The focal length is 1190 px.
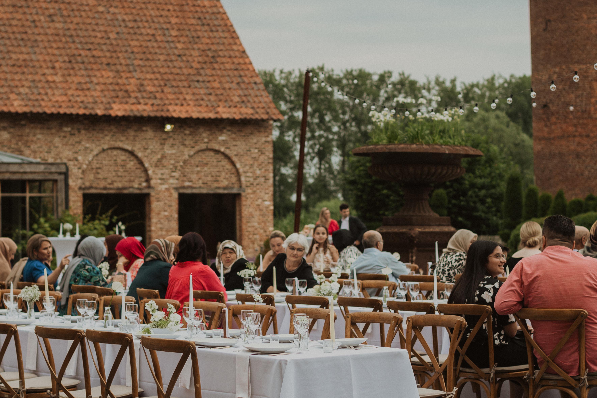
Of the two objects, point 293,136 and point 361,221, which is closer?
point 361,221

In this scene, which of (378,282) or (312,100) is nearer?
(378,282)

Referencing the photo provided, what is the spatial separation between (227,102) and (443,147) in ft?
38.9

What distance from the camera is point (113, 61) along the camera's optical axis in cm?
2878

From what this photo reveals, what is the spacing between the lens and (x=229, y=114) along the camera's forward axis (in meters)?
29.0

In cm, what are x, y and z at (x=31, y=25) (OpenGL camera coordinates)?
(-645, 420, -2869)

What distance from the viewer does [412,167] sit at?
18302mm

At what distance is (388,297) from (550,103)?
3009cm

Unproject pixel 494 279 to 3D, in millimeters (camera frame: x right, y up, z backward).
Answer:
(1309, -541, -7992)

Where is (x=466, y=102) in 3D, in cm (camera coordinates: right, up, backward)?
(963, 552, -6828)

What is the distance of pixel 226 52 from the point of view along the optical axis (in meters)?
30.5

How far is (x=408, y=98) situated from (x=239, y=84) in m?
35.6

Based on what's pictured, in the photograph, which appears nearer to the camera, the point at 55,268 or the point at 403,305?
the point at 403,305

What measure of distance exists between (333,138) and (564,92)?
84.4ft

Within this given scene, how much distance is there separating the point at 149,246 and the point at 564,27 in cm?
3007

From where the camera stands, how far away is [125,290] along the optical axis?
10742 mm

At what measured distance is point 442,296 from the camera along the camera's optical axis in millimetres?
10572

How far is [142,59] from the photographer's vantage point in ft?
95.8

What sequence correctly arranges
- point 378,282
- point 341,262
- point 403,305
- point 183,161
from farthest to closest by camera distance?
point 183,161
point 341,262
point 378,282
point 403,305

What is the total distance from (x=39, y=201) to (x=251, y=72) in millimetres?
7283

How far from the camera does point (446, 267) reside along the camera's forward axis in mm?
9808

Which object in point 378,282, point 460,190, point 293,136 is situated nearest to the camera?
point 378,282

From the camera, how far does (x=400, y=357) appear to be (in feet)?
21.1
